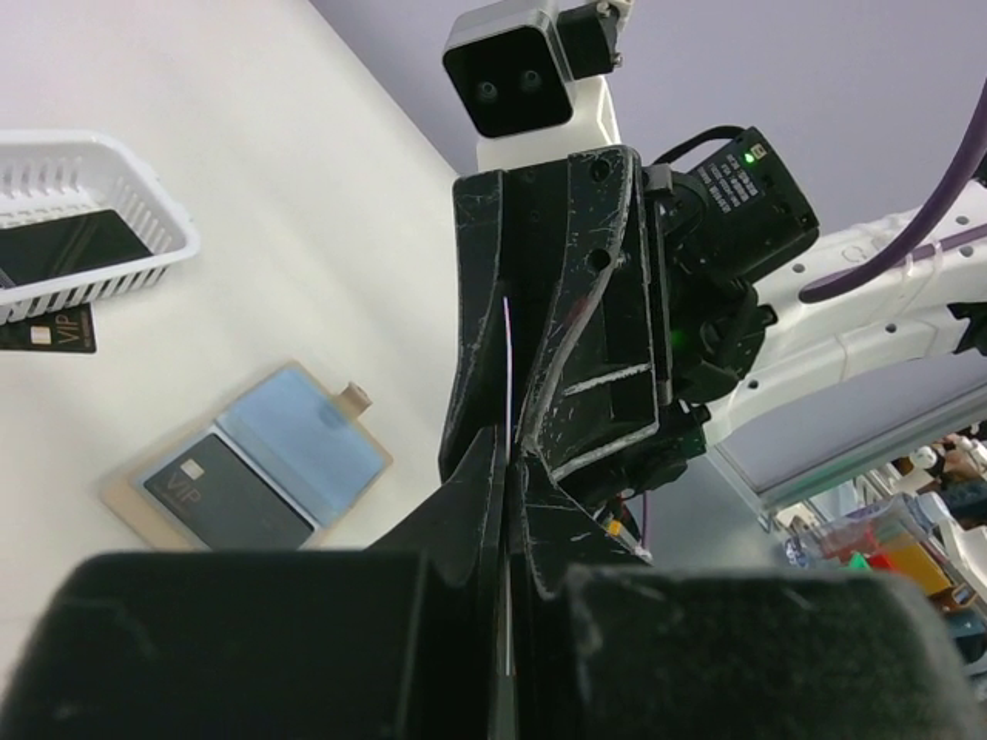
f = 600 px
**Question:** For the longest reach from an image edge to the black credit card at x=59, y=247, should the arm enter from the right or left edge? Format: JSON
**Answer:** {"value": "right"}

**Question:** Counting pixel columns from the left edge, does the thin black VIP card at x=207, y=486 come before the middle column? Format: JSON
**Answer:** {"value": "yes"}

**Question:** In the camera image, if the gripper moves a little to the right, is it moving away from or toward the black credit card at x=59, y=247? Format: JSON
**Answer:** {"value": "away from"}

**Question:** If the image were flipped top to bottom before planning, on which side, right or left, would the thin black VIP card at x=207, y=486 appear? Format: JSON
**Answer:** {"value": "left"}

